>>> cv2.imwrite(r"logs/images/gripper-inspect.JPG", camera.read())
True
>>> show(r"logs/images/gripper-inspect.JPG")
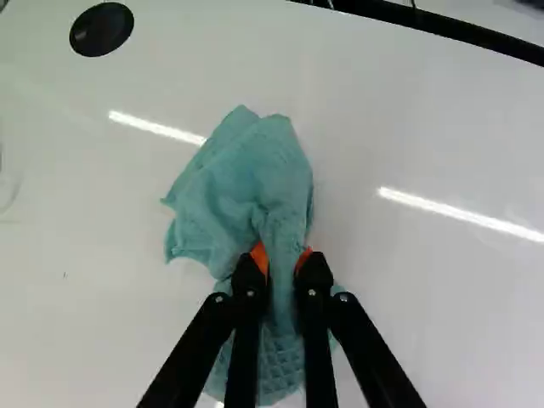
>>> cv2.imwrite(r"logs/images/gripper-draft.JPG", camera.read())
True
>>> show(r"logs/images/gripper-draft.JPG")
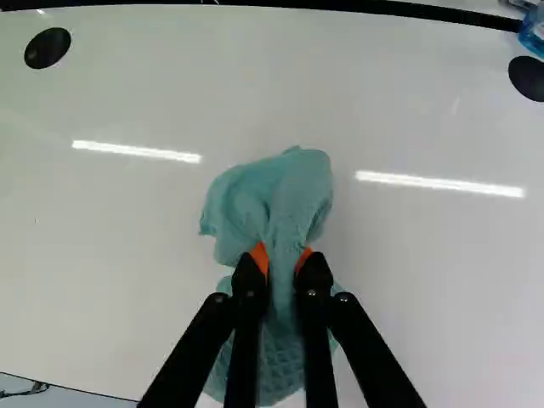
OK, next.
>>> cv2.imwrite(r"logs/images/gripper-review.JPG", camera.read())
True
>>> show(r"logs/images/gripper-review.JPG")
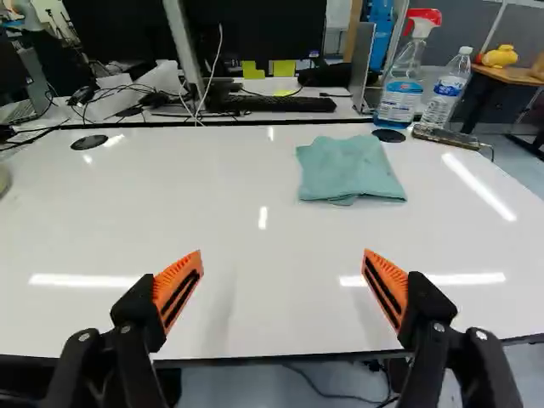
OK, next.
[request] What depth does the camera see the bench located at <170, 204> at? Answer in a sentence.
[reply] Measured from the camera, the bench located at <170, 204> is 36.2 cm away.
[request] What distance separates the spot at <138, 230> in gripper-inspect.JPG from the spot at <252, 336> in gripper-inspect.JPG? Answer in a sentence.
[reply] The direct distance between the spot at <138, 230> in gripper-inspect.JPG and the spot at <252, 336> in gripper-inspect.JPG works out to 18.3 cm.
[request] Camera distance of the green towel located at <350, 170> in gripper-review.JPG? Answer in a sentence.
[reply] The green towel located at <350, 170> in gripper-review.JPG is at a depth of 38.9 cm.
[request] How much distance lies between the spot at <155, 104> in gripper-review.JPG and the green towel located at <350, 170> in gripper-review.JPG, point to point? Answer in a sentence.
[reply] The Euclidean distance from the spot at <155, 104> in gripper-review.JPG to the green towel located at <350, 170> in gripper-review.JPG measures 69.3 cm.
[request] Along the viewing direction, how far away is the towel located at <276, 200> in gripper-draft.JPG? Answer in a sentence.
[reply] The towel located at <276, 200> in gripper-draft.JPG sits 13.8 cm from the camera.
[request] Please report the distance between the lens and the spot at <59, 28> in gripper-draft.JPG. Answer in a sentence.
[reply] Relative to the camera, the spot at <59, 28> in gripper-draft.JPG sits at a depth of 33.7 cm.
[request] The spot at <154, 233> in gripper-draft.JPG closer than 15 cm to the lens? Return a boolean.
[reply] False
